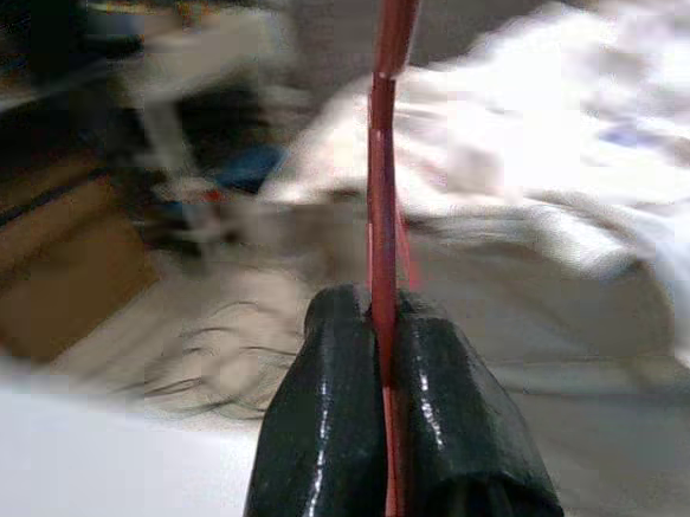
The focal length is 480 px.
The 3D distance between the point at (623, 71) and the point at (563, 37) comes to 6 centimeters.
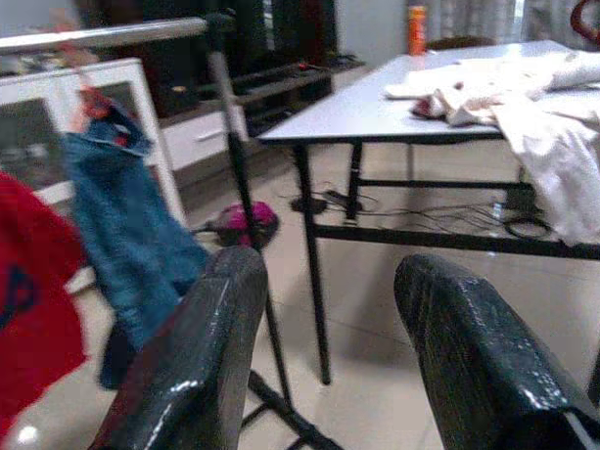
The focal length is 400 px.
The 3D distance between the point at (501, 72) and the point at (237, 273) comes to 74 centimeters.
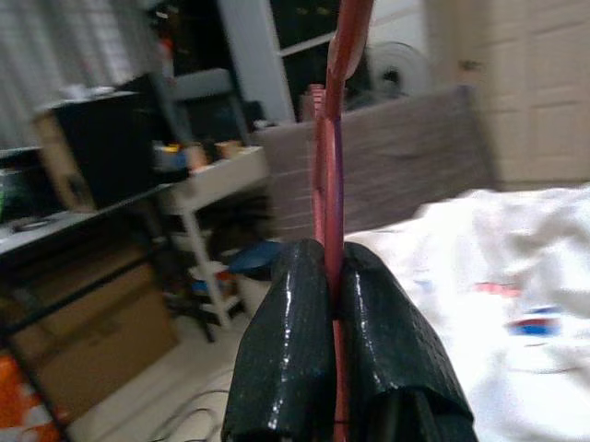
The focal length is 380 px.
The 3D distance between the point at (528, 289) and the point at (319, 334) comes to 34 centimeters.
